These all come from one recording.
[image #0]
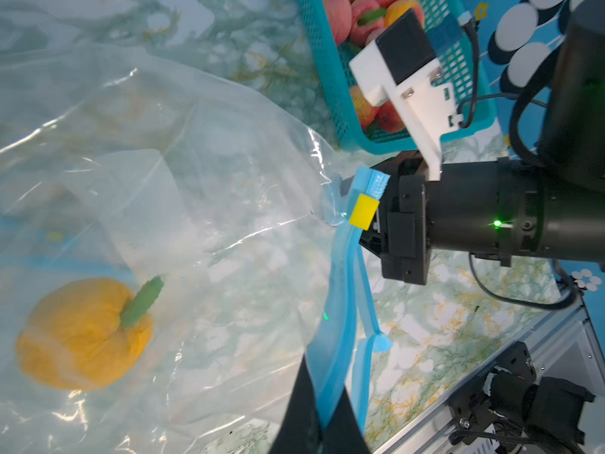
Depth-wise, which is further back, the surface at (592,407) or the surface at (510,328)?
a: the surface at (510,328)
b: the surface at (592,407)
a: the surface at (510,328)
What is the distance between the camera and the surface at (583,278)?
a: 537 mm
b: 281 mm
a: 537 mm
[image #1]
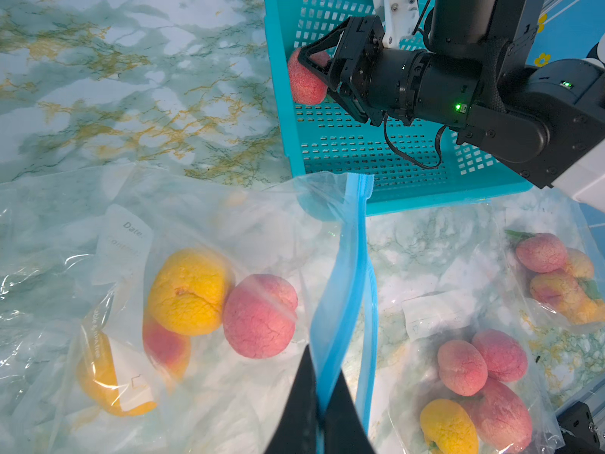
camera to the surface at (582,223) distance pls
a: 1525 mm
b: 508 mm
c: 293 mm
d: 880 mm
b: 508 mm
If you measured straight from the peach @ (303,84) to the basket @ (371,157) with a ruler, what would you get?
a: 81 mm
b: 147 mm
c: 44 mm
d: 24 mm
b: 147 mm
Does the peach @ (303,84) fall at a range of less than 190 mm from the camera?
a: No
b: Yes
a: No
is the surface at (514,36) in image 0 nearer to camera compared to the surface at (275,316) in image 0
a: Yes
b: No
b: No
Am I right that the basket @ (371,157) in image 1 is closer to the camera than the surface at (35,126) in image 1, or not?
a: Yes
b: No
b: No
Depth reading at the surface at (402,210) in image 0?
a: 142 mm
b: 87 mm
a: 142 mm
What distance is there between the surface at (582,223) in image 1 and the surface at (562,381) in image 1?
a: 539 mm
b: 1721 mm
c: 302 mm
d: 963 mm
c: 302 mm
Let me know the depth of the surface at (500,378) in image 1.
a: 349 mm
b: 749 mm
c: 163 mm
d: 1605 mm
a: 349 mm
